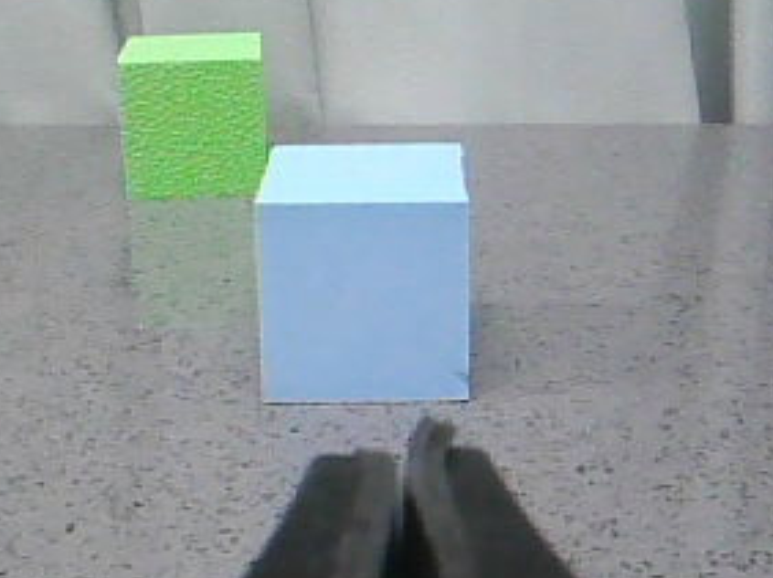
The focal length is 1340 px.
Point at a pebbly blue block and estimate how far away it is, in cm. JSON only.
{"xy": [360, 225], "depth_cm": 36.9}
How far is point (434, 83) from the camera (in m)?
0.704
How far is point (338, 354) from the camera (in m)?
0.382
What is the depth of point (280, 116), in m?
0.705
